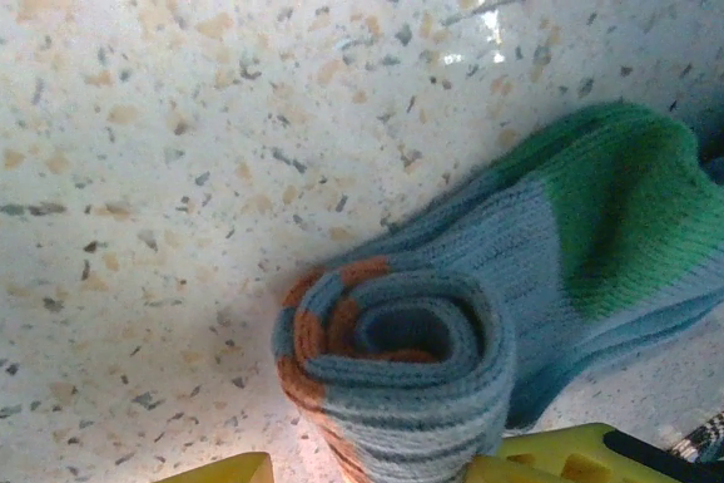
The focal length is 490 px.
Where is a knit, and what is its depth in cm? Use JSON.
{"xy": [593, 244], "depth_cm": 10.0}
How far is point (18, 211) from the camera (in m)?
0.062
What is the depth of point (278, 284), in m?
0.088
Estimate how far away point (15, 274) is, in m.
0.067
